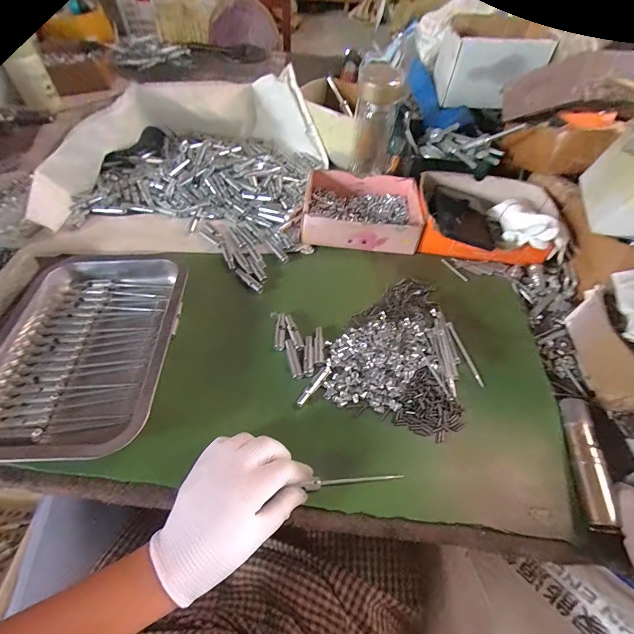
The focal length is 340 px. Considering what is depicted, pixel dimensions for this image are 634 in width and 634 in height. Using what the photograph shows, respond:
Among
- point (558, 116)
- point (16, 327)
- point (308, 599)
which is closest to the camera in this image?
point (308, 599)

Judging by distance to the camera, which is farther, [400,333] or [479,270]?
[479,270]

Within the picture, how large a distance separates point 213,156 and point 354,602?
67.6 cm

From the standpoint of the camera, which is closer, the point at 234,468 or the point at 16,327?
the point at 234,468

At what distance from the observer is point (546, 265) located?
48.9 cm

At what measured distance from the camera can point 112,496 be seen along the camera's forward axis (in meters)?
0.312

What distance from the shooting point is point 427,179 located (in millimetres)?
547

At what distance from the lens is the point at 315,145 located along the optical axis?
2.100 ft

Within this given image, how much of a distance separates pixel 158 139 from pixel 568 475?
0.805 metres

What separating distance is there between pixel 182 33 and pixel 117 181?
1.923 metres

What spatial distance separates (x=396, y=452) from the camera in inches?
13.53

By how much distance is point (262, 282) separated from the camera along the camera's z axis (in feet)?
1.530

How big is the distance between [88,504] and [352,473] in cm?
42.2

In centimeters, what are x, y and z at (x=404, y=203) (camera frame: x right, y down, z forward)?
(14.6, -19.0, 56.0)

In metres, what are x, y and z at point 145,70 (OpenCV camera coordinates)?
(-0.454, -0.654, 0.891)

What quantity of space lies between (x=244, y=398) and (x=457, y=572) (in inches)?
12.21

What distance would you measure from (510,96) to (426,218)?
0.804ft

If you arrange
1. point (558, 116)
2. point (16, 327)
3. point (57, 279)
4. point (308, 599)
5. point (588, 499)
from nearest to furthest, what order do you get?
point (588, 499) → point (308, 599) → point (16, 327) → point (57, 279) → point (558, 116)

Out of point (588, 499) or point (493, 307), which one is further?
point (493, 307)

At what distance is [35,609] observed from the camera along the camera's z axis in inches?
9.60

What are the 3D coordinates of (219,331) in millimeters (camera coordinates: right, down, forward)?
(-124, 19, 424)

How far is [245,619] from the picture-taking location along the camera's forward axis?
390 mm

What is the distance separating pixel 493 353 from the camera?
0.406m
